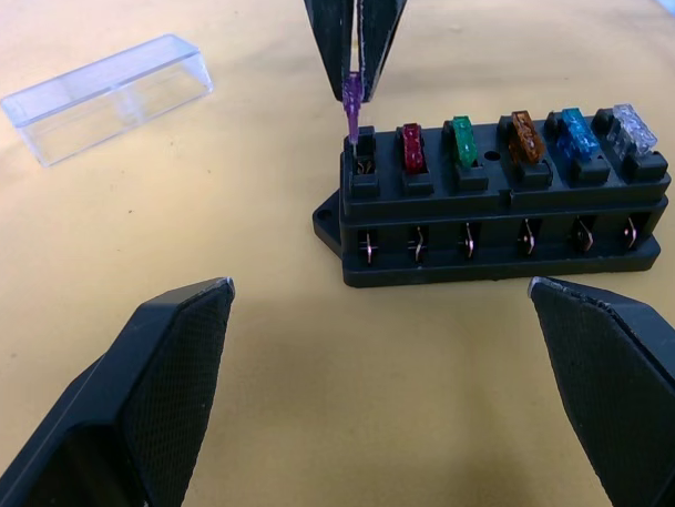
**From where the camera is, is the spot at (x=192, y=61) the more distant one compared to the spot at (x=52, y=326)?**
yes

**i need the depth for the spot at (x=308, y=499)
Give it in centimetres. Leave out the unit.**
10.0

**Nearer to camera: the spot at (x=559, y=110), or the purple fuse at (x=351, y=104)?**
purple fuse at (x=351, y=104)

